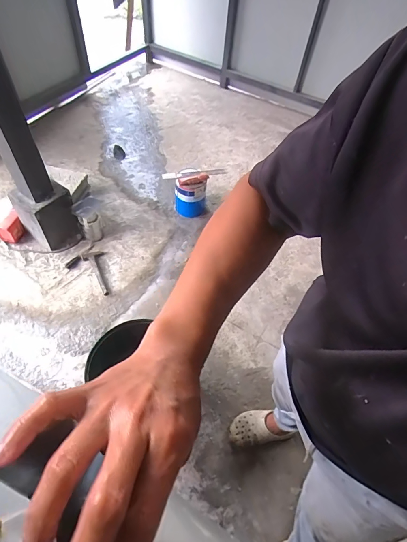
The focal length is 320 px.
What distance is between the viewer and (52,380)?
116.5 centimetres

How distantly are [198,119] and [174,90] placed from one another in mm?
370

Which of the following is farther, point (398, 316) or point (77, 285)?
point (77, 285)

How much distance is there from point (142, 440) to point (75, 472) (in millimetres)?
37

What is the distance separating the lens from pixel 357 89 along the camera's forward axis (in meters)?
0.23

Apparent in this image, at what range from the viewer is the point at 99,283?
142.7 centimetres

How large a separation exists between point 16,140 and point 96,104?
50.55 inches

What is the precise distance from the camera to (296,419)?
19.85 inches

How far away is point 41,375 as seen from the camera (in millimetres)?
1175

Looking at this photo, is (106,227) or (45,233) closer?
(45,233)

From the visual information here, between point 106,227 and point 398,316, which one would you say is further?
point 106,227

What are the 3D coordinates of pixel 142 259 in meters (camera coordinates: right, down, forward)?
(-0.289, -0.056, 1.520)

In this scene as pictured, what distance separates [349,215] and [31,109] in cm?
229.8

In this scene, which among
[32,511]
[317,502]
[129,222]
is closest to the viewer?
[32,511]

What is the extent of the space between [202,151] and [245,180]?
184.1 centimetres

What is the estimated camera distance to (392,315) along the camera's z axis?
0.760 feet

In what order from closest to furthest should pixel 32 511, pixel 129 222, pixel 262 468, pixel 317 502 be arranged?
pixel 32 511 → pixel 317 502 → pixel 262 468 → pixel 129 222

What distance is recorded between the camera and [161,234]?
5.352ft

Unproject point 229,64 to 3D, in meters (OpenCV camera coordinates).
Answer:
(0.192, -1.519, 2.380)

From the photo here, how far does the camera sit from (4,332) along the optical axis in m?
1.27

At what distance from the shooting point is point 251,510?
3.282 ft

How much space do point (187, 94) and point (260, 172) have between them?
2428 millimetres

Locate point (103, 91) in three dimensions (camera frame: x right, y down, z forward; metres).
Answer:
(-0.705, -1.260, 2.273)
